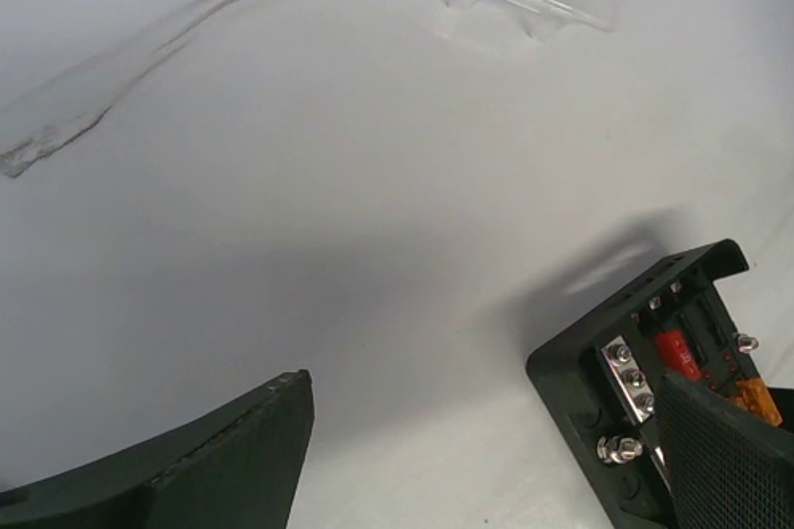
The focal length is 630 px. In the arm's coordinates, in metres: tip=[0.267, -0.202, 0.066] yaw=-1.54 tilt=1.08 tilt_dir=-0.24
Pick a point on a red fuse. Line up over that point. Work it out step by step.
Red fuse: at (671, 346)
Spot straight below the gripper: (383, 383)
Offset right in the picture ≈ 0.090 m
Offset up in the picture ≈ 0.012 m
Picture right, in the arm's axes = (cos(yaw), sin(yaw)) = (cos(-1.54), sin(-1.54)) = (0.031, -1.000)
Picture up, in the arm's axes = (-sin(yaw), cos(yaw)) = (1.000, 0.031)
Move = offset right * picture right + offset up * picture up = 0.090 * (0.031, -1.000) + 0.012 * (1.000, 0.031) = (0.015, -0.090) m
Target = tip + move = (0.267, -0.202) + (0.015, -0.090) = (0.282, -0.292) m
Length of the move = sqrt(0.015^2 + (-0.090)^2) = 0.091 m
Lined up before moving (within 0.02 m)? 0.091 >= 0.02, so no
